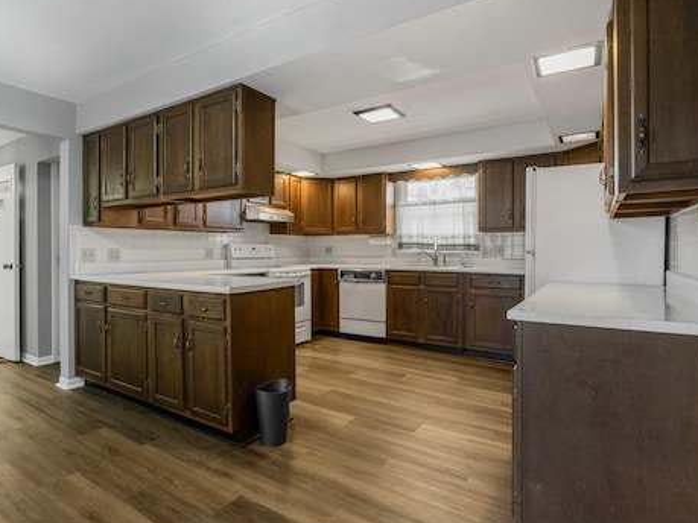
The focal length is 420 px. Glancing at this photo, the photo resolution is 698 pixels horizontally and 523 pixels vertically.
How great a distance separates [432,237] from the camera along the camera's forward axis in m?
5.50

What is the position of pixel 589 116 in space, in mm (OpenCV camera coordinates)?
(1727, -1062, 3273)

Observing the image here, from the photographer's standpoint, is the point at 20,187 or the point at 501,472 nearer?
the point at 501,472

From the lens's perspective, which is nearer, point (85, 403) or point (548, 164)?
point (85, 403)

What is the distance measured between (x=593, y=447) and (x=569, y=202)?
204cm

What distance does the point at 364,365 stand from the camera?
13.7 ft

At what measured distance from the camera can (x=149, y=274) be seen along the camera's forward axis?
351 cm

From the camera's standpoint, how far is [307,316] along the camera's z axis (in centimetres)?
519

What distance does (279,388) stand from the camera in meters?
2.56

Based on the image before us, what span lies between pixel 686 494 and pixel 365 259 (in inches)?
187

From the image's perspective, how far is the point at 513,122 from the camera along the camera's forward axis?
439 cm

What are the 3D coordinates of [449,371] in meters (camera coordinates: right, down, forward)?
(0.90, 1.02, 4.05)

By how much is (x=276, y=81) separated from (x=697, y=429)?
243 centimetres

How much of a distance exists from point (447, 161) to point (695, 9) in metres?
3.54

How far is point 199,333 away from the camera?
252 centimetres

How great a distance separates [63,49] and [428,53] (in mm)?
2286

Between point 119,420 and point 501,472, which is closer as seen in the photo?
point 501,472

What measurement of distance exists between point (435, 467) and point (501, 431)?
0.70m

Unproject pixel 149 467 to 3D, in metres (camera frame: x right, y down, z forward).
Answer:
(-1.05, 1.08, 2.13)

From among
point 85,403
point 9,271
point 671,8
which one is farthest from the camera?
point 9,271

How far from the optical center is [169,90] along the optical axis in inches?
112

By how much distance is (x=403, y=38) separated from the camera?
2061mm

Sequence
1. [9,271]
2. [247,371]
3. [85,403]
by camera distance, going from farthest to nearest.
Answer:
[9,271] → [85,403] → [247,371]
